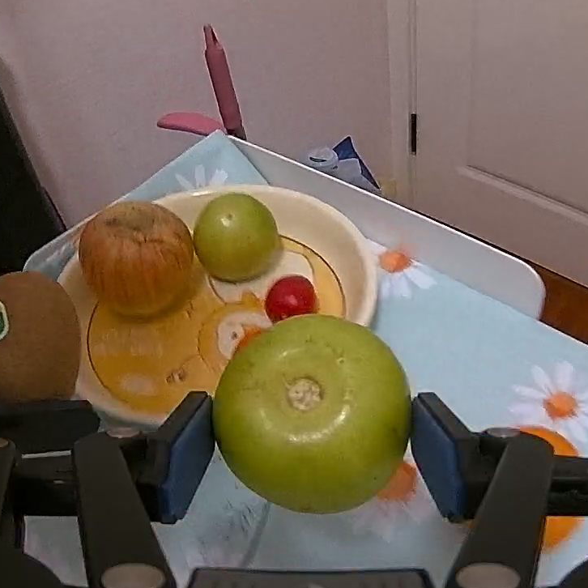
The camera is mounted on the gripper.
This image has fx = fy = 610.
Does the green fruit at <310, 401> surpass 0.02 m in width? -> Yep.
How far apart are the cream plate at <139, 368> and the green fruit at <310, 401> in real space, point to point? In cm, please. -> 24.0 cm.
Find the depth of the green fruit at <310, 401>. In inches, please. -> 5.0 in.
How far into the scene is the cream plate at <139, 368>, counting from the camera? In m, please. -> 0.343 m.
